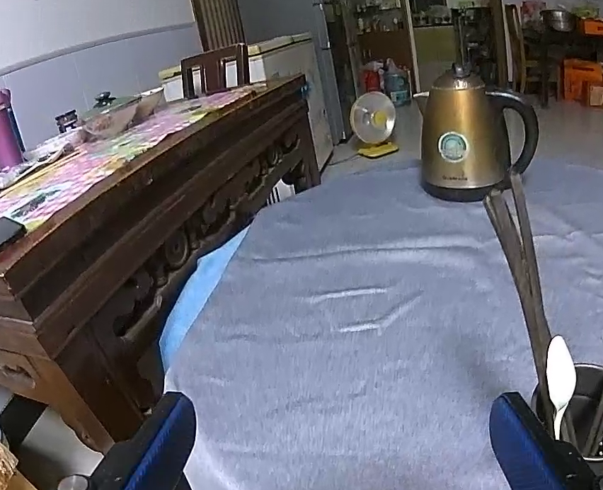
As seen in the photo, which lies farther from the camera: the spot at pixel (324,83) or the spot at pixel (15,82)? The spot at pixel (324,83).
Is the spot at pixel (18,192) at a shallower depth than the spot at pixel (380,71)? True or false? True.
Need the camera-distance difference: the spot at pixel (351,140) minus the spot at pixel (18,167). 244 cm.
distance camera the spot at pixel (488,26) 411 cm.
